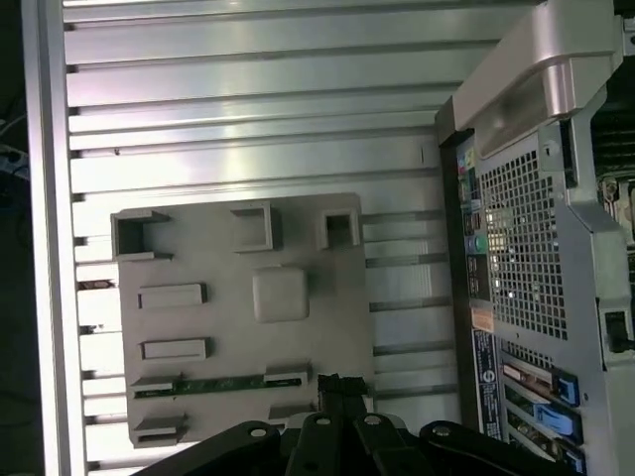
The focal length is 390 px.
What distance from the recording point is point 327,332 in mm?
347

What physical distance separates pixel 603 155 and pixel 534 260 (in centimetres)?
18.1

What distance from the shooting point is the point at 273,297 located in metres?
0.209

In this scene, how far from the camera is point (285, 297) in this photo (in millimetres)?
209

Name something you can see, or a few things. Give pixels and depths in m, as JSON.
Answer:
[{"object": "ribbed aluminium table", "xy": [249, 89], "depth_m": 0.360}, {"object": "grey fixture plate", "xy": [219, 258], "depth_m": 0.346}]

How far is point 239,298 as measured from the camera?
1.131 feet

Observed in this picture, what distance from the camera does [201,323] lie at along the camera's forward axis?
0.343 metres

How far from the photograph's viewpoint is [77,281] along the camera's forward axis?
0.351m

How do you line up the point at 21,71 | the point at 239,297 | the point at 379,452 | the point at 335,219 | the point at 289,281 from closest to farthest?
the point at 379,452 < the point at 289,281 < the point at 335,219 < the point at 239,297 < the point at 21,71

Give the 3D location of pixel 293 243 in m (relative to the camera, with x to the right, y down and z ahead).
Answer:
(-0.020, 0.000, 0.349)

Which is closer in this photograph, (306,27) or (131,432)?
(131,432)

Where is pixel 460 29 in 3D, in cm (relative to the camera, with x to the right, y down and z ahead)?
(13.6, -20.1, 36.4)

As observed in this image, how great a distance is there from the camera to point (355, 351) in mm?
348

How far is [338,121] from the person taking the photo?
361mm

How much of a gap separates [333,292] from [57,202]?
0.263 metres

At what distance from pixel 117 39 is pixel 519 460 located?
42.8 centimetres

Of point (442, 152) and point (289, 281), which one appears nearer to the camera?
point (289, 281)

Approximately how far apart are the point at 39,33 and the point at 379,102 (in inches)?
12.69
